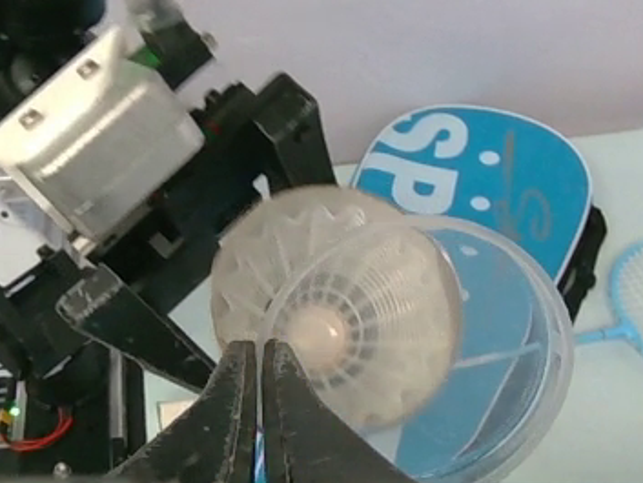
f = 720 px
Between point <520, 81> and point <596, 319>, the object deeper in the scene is point <520, 81>.
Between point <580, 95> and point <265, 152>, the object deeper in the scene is point <580, 95>.
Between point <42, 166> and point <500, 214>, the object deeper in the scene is point <500, 214>.
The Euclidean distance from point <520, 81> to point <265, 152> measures 68.0 cm.
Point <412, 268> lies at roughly 18.4 cm from the camera.
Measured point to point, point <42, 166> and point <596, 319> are 59.6 cm apart.
